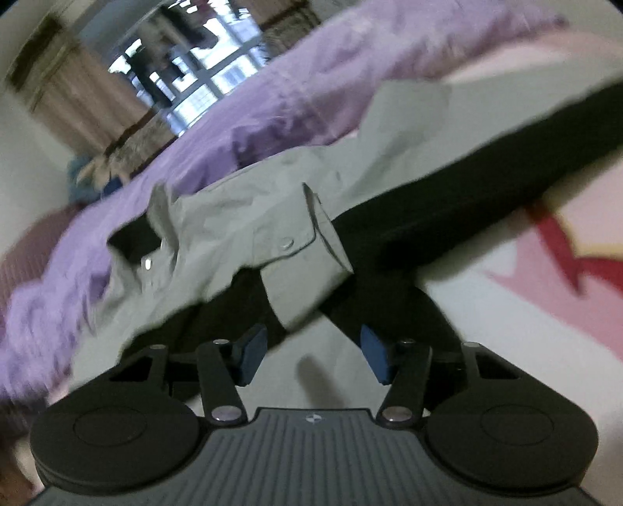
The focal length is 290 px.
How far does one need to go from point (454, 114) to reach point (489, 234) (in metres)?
0.16

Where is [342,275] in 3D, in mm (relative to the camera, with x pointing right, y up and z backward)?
(17, -8, -170)

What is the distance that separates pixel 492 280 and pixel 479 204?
0.04m

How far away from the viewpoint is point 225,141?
14.71 inches

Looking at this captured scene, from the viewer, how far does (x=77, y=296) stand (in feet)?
1.77

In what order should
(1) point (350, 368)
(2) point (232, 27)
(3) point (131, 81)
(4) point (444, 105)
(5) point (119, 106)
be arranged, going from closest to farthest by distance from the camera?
(1) point (350, 368) < (4) point (444, 105) < (5) point (119, 106) < (3) point (131, 81) < (2) point (232, 27)

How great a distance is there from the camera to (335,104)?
0.32 m

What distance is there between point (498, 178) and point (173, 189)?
400 mm

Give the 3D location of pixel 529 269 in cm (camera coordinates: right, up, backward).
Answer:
(12.1, -0.5, -12.8)

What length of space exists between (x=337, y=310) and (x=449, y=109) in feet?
0.80

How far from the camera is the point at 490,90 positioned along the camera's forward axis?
0.23 meters

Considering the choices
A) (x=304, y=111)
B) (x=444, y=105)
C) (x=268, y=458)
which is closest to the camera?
(x=268, y=458)

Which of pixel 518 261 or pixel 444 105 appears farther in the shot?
pixel 444 105

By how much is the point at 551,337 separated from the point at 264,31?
2453 millimetres

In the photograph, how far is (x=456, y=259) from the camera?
16.2 centimetres

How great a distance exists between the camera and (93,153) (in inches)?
73.27

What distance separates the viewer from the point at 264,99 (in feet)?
1.45

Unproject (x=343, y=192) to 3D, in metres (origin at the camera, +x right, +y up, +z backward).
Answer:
(0.028, 0.062, -0.257)

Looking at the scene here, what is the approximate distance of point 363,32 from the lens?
16.08 inches

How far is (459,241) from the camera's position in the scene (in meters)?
0.16

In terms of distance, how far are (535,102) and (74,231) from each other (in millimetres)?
1889

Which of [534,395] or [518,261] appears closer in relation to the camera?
[534,395]

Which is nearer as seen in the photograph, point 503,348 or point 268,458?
point 268,458
